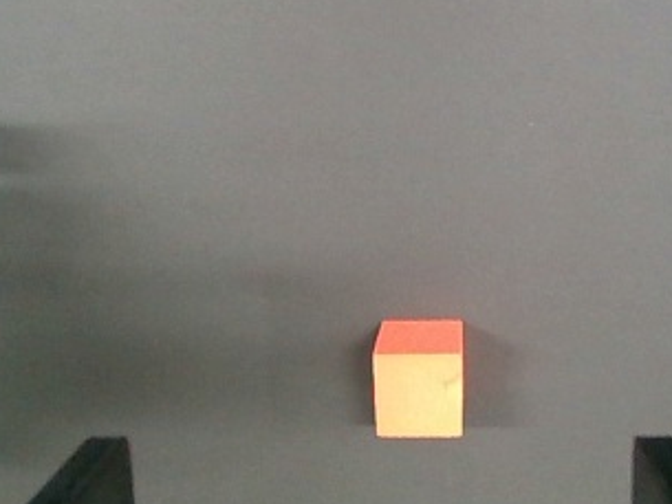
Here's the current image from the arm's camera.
As far as I can tell, pixel x=82, y=183 is 65.5cm from the camera.
As far as I can tell, pixel x=135, y=346 is 68.7cm from the camera.
The picture puts pixel x=375, y=436 at a depth of 67.9cm.
